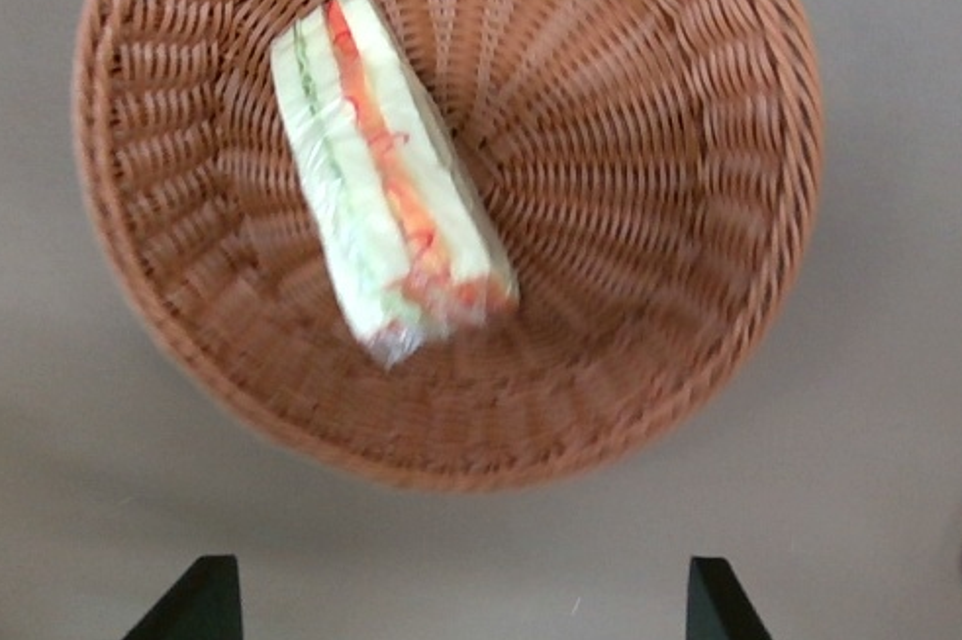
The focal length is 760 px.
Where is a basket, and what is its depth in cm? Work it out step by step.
Position in the image: (716, 98)
Endpoints: (81, 168), (819, 168)
Span in pixels = 819 - 81 = 738 px
Physical span ~ 29.1 cm
Distance from the camera = focal length * physical span / span in pixels = 760 * 29.1 / 738 = 30.0 cm
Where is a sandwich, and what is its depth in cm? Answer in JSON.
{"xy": [390, 169], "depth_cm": 25.8}
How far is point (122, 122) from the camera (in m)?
0.30
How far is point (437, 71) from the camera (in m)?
0.33
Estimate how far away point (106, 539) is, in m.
0.46
